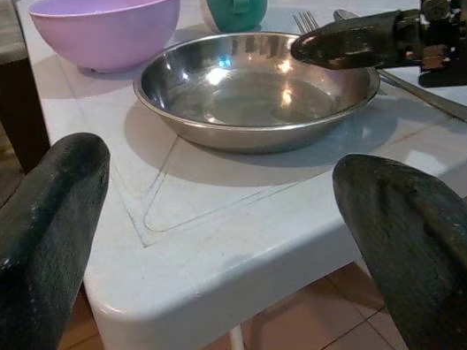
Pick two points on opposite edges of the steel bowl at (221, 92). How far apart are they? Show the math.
True size ≈ 14.3 cm
Edge pixels: (135, 92), (376, 92)
Size in pixels = 376 - 135 = 241 px
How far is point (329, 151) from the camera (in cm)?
21.4
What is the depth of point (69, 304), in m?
0.076
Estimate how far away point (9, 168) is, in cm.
94.7
